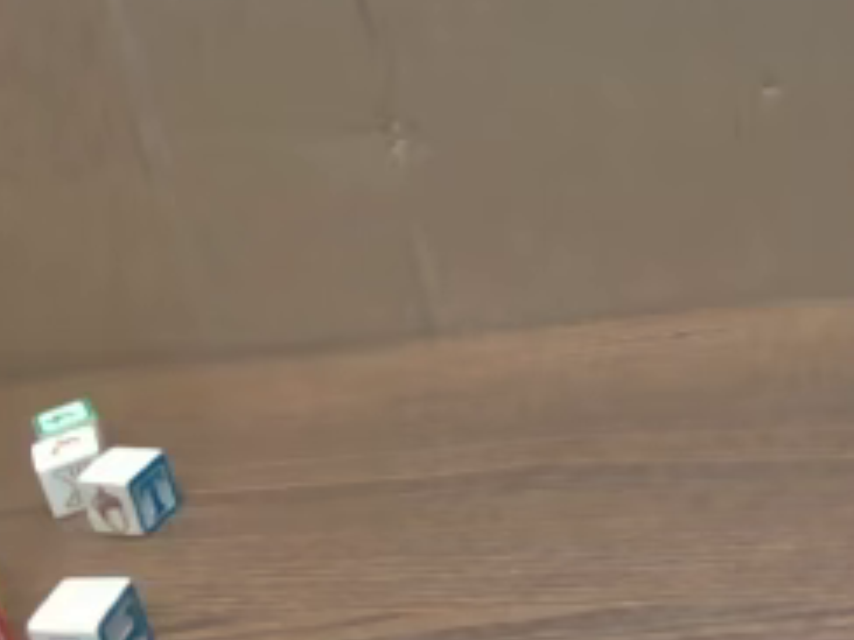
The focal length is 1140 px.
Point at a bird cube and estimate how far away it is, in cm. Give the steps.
Location: (92, 624)
Endpoints: (29, 633), (148, 633)
Apparent size = 148 − 29 = 119 px
Physical size ≈ 4.4 cm
Depth = focal length × physical size ÷ apparent size = 1140 × 4.4 ÷ 119 = 42.2 cm
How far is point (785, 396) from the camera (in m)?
0.517
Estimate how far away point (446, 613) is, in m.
0.423
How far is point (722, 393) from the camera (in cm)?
52.8
